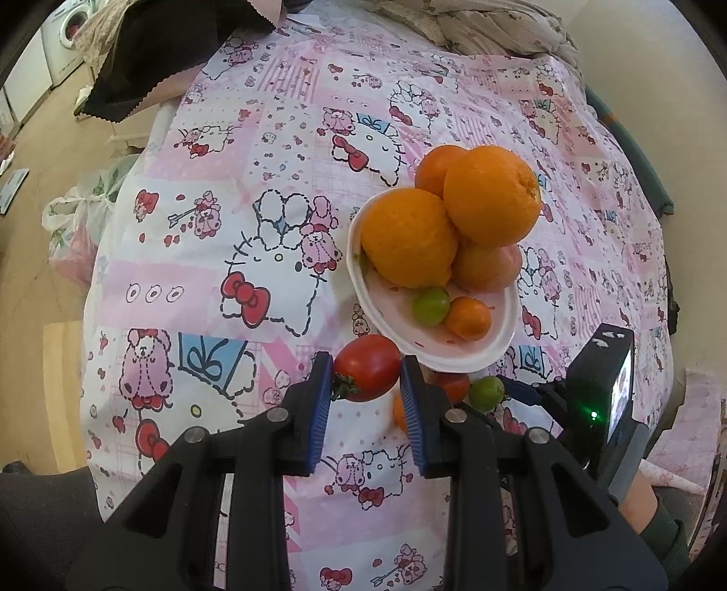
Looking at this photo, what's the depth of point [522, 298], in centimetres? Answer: 32.3
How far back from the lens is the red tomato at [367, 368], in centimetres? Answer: 11.8
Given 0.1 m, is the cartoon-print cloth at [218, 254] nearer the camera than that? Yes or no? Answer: No.
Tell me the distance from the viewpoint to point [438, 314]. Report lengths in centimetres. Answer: 23.8
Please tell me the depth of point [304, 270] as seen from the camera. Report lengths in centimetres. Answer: 22.7
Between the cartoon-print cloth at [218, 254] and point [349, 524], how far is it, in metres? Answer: 0.243
